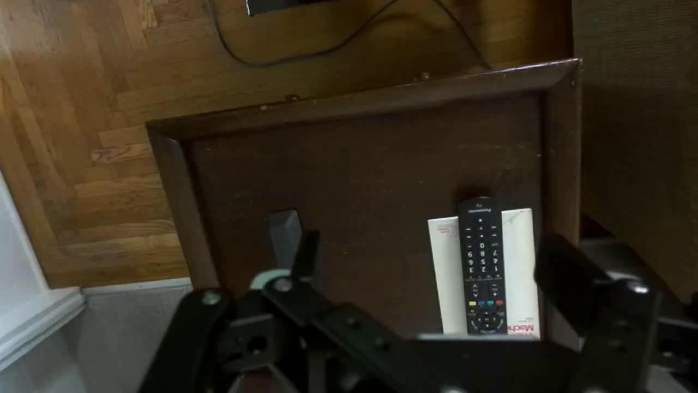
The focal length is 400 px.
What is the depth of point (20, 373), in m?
1.361
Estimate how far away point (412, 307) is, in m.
0.552
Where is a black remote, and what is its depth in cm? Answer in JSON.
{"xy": [478, 210], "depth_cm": 46.4}
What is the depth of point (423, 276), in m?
0.535
